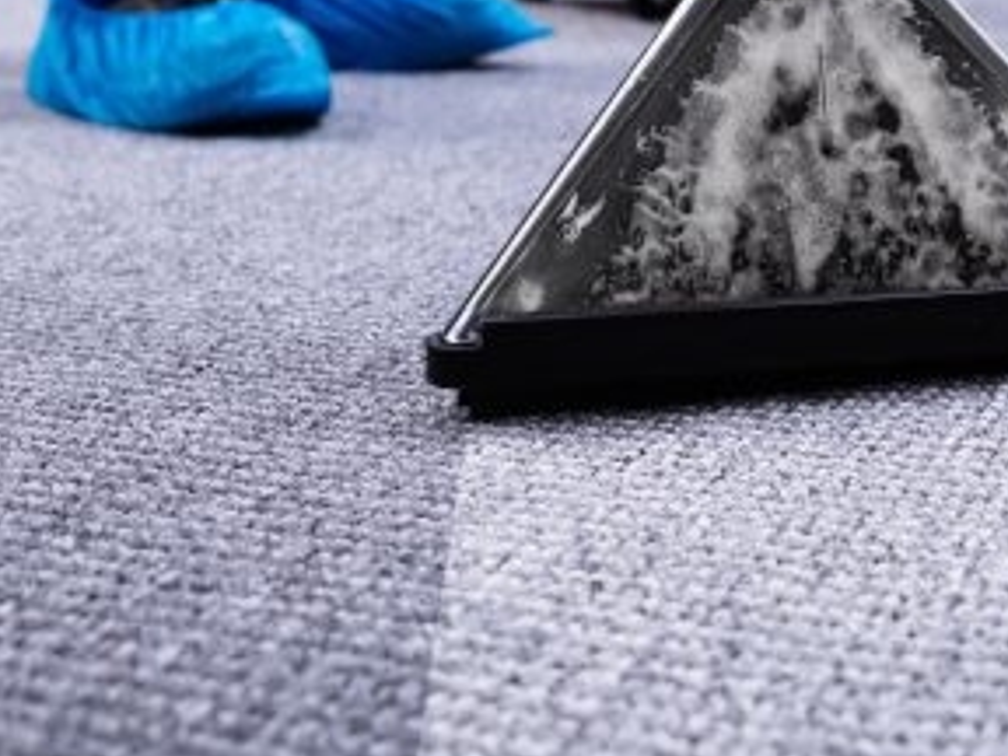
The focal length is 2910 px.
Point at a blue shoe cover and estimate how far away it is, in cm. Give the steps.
Position in the image: (176, 64)
Edge pixels: (33, 57), (327, 75)
Size in pixels = √((327 - 33)² + (75 - 57)²) = 295 px
Actual size ≈ 16.7 cm
Depth = focal length × actual size / size in pixels = 2910 × 16.7 / 295 = 164.7 cm
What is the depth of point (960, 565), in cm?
109.5
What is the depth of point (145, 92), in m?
1.66
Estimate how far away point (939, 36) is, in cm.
123.0
